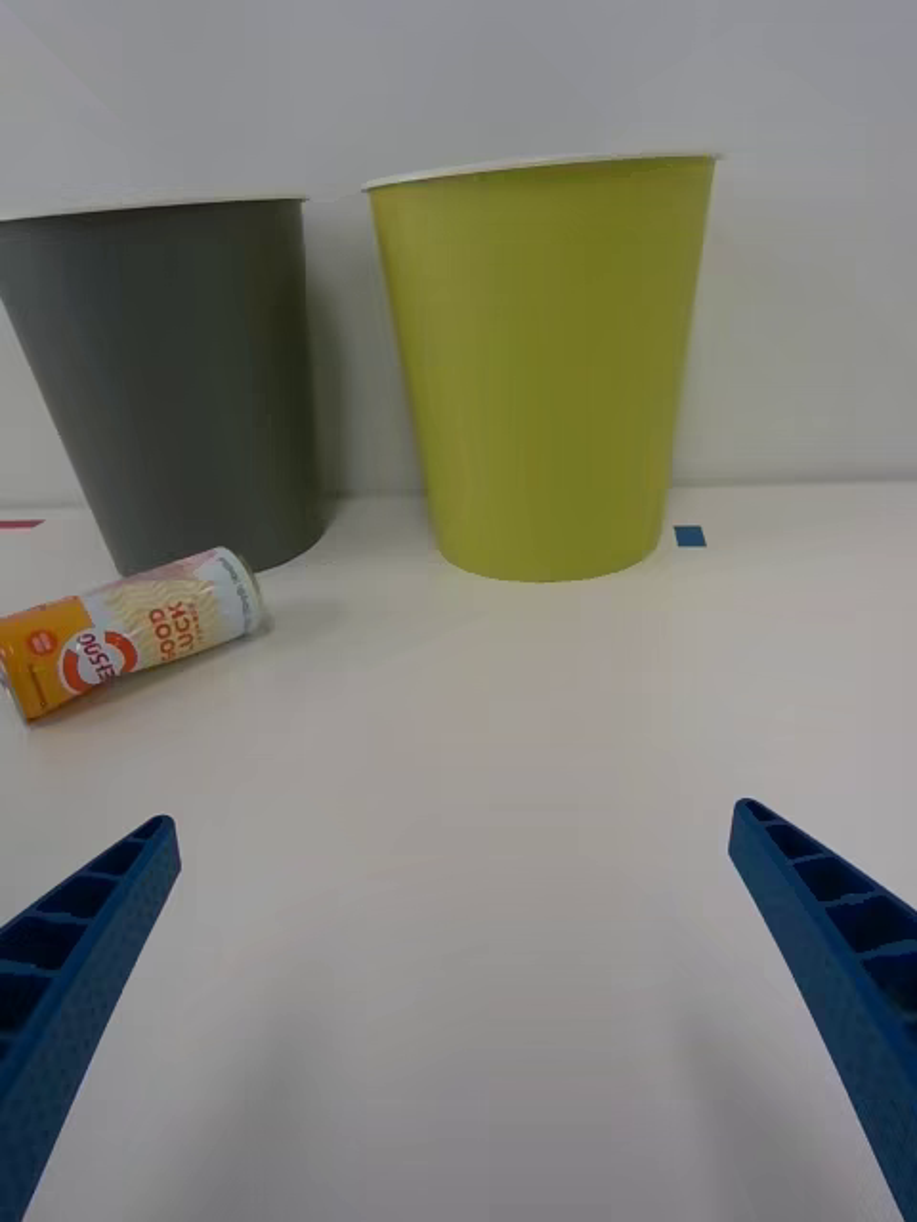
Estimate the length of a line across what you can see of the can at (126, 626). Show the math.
Actual size ~ 4.9 cm
Edge pixels: (110, 585), (144, 670)
Apparent size = sqrt((144 - 110)**2 + (670 - 585)**2) = 92 px
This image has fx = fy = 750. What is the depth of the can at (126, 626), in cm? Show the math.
Depth = focal length * actual size / apparent size = 750 * 4.9 / 92 = 39.9 cm
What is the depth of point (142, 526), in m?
0.488
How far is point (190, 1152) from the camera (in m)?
0.192
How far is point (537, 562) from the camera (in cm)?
46.5
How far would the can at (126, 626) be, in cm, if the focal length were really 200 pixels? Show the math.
Depth = focal length * actual size / apparent size = 200 * 4.9 / 92 = 10.7 cm
